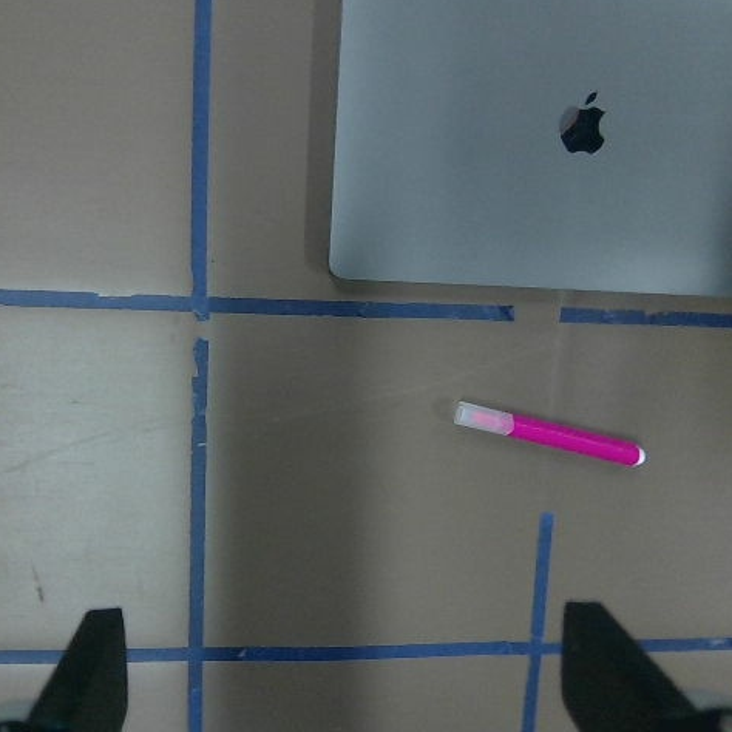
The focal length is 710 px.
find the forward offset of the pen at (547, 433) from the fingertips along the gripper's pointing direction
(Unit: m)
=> About 0.307 m along the axis.
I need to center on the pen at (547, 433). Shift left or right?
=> Right!
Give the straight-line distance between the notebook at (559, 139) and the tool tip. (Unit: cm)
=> I estimate 38.1 cm.
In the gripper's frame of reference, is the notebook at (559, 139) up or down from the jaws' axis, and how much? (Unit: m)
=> Move 0.166 m up.
